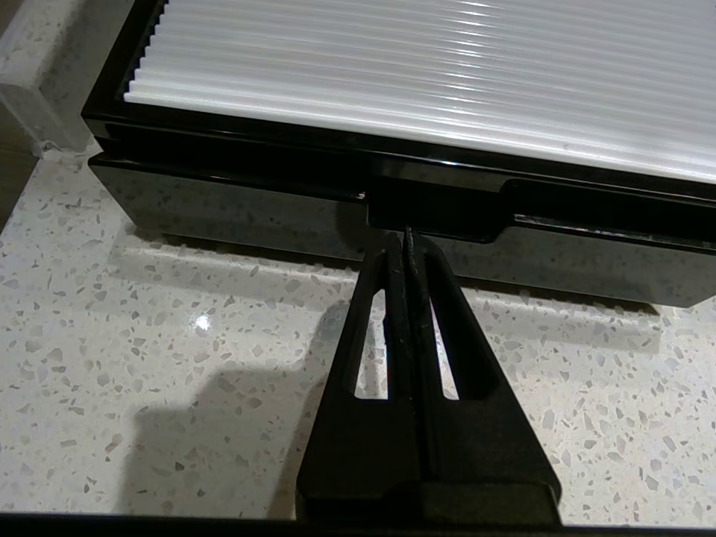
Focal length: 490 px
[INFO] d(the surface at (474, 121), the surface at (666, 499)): 14.6 centimeters
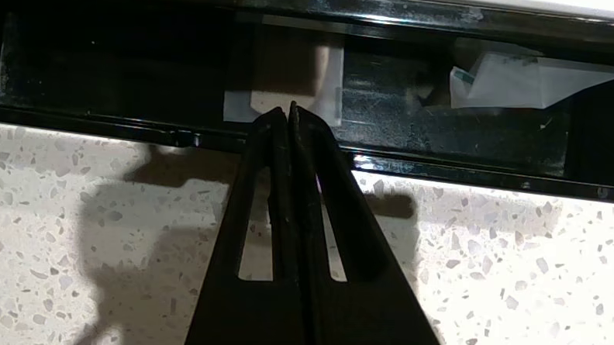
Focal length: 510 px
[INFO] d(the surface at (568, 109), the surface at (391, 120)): 5.6 centimeters
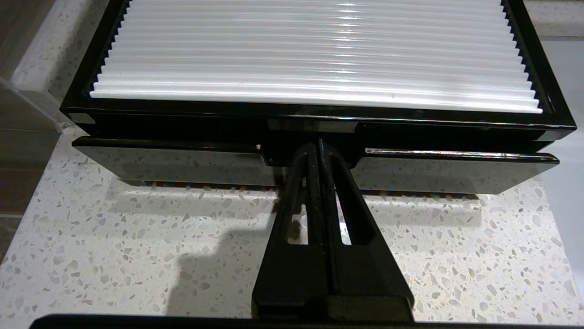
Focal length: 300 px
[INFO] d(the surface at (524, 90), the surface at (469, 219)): 7.7 centimeters
